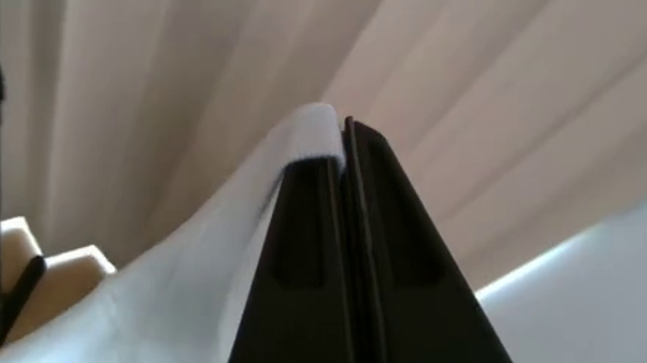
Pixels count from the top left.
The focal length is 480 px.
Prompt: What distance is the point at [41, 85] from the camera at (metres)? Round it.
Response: 0.85 metres

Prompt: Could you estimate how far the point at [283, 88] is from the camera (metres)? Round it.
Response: 0.80 metres

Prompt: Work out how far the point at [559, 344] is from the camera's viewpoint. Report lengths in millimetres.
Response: 919 millimetres

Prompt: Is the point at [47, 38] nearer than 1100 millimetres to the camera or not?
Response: yes

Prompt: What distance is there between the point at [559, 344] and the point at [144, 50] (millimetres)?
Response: 911 millimetres

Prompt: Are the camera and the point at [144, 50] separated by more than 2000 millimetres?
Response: no

